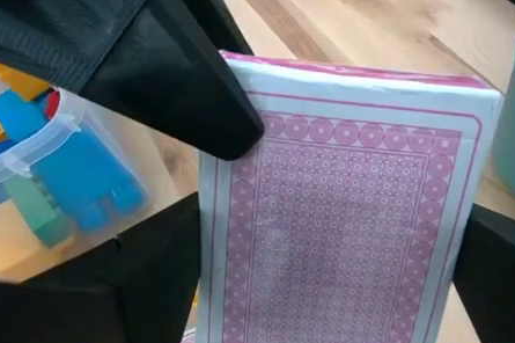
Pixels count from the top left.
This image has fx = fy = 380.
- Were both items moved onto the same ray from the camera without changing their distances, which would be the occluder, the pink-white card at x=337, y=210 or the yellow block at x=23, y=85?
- The pink-white card.
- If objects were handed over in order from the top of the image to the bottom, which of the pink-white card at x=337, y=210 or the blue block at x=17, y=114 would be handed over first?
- The blue block.
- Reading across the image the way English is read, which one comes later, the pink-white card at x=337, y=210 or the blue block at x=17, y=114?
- The pink-white card.
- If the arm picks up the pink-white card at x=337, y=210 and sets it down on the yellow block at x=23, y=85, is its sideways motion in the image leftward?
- Yes.
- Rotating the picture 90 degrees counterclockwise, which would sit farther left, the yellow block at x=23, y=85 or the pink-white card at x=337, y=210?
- The yellow block.
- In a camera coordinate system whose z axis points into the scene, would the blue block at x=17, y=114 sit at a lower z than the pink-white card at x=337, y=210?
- No.
